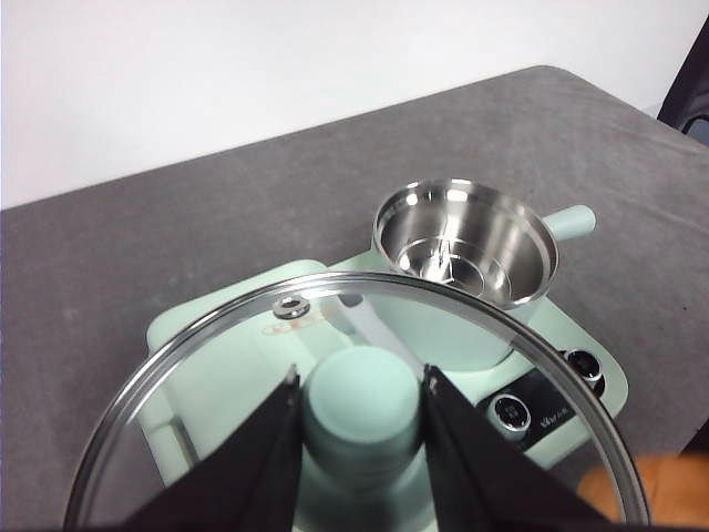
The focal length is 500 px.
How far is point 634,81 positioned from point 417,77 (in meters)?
0.761

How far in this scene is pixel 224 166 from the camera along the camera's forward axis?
2.305 feet

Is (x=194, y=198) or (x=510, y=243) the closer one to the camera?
(x=510, y=243)

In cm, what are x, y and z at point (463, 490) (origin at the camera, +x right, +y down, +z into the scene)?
(1.7, 3.8, 8.6)

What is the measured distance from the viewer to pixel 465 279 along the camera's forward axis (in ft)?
1.580

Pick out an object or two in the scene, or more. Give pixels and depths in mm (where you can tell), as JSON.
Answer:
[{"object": "glass lid", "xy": [222, 366]}, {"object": "pot", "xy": [465, 238], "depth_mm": 497}]

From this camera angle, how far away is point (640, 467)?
12.15 inches

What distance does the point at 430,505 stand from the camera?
0.115 meters

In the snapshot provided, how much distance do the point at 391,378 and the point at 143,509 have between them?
55 millimetres

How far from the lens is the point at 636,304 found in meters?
0.590

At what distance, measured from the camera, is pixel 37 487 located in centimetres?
39.3

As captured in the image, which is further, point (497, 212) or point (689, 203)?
point (689, 203)

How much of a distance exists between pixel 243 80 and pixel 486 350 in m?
0.492

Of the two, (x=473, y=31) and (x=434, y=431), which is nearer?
(x=434, y=431)

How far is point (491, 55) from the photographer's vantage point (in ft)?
3.034

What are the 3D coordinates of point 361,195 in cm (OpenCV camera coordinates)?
(-0.2, -9.7, 68.4)

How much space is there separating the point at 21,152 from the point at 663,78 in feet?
4.890

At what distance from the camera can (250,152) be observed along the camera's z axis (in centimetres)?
73.1
